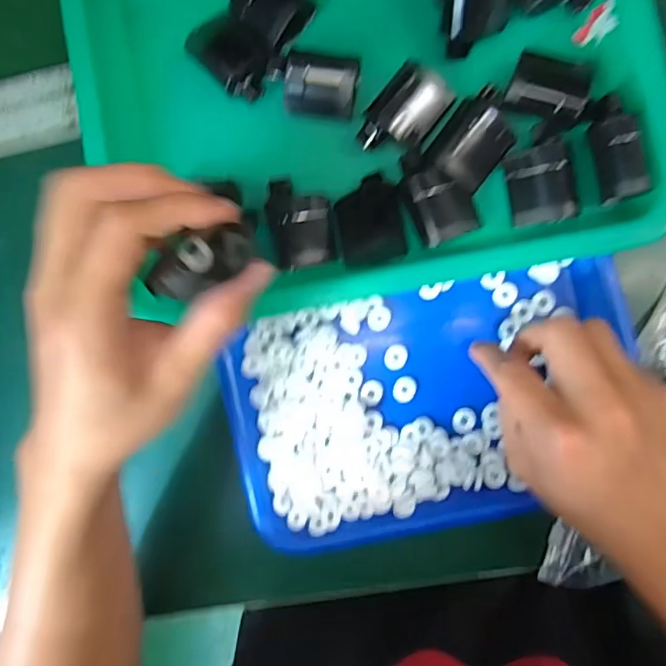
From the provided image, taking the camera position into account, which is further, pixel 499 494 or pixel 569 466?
pixel 499 494

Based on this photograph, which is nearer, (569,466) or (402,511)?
(569,466)

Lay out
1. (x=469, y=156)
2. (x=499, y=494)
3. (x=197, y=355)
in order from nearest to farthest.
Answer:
(x=197, y=355) → (x=469, y=156) → (x=499, y=494)

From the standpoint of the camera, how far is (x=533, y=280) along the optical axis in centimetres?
33.3

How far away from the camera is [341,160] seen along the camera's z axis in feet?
1.007

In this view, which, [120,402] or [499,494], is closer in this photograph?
[120,402]

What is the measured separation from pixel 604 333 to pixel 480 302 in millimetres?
85

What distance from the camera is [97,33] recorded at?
0.312 metres

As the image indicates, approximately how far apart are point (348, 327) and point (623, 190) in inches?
6.97

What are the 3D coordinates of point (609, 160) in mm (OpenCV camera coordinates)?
(147, -93, 273)

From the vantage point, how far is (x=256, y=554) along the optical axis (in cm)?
39.9

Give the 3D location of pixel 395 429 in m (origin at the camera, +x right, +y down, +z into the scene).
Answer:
(0.041, 0.060, 0.349)

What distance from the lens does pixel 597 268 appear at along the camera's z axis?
315mm

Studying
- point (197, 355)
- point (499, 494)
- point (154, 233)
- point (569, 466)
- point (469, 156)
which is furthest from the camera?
point (499, 494)

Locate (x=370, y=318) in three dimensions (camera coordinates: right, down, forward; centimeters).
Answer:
(2.5, -1.1, 34.8)

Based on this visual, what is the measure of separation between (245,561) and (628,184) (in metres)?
0.347

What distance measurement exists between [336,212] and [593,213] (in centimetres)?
14.3

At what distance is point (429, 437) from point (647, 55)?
251 millimetres

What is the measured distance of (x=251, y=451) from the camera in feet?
1.141

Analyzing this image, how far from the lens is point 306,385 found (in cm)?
35.2

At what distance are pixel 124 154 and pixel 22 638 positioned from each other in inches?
10.26

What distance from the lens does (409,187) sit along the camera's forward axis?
11.81 inches

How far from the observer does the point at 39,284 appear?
0.202 m
